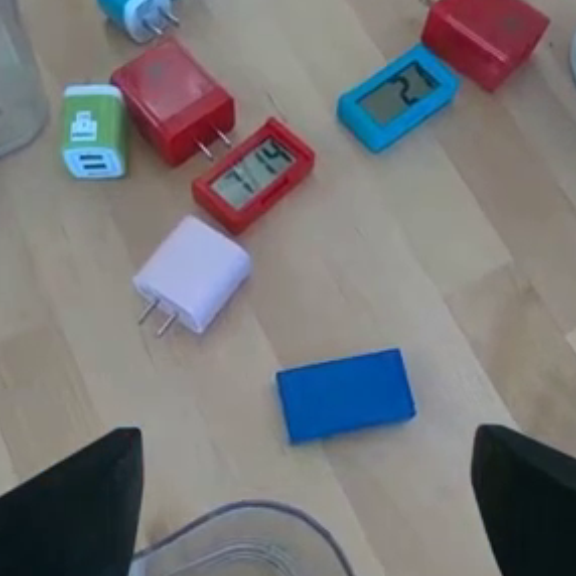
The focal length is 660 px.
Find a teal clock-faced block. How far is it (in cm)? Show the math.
Position in the image: (395, 101)
Endpoints: (350, 131), (447, 62)
Span in the image = sqrt((447 - 350)^2 + (131 - 62)^2) = 119 px
True span ≈ 7.0 cm
Distance = focal length * true span / span in the image = 660 * 7.0 / 119 = 38.8 cm
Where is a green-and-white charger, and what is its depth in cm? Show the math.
Position in the image: (93, 133)
Endpoints: (93, 83), (93, 178)
Span in the image = 178 - 83 = 95 px
True span ≈ 4.9 cm
Distance = focal length * true span / span in the image = 660 * 4.9 / 95 = 34.0 cm
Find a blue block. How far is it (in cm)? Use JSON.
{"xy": [345, 395], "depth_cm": 31.6}
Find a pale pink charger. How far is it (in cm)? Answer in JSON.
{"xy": [194, 274], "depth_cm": 32.4}
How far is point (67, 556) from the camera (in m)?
0.074
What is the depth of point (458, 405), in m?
0.329
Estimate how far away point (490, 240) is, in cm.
35.8
